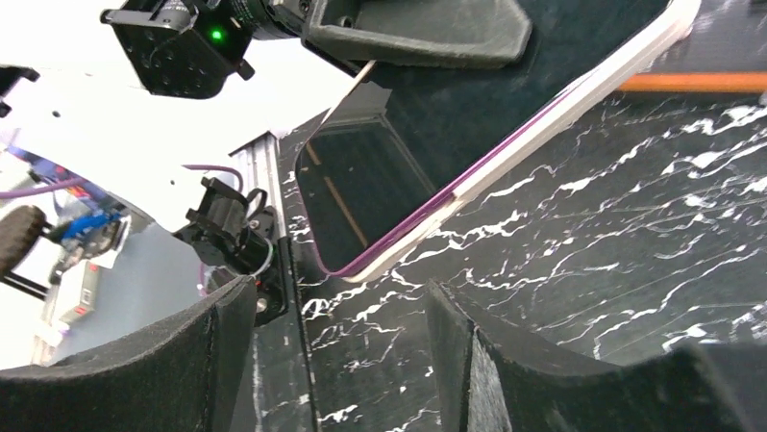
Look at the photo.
How far ahead along the tool axis is the phone near (400, 159) from the TCP?
1: 2.5 cm
2: 1.0 cm
3: 1.6 cm
4: 3.9 cm
4: 3.9 cm
State whether the phone near (400, 159) appears left or right of the gripper.
1: left
2: right
2: right
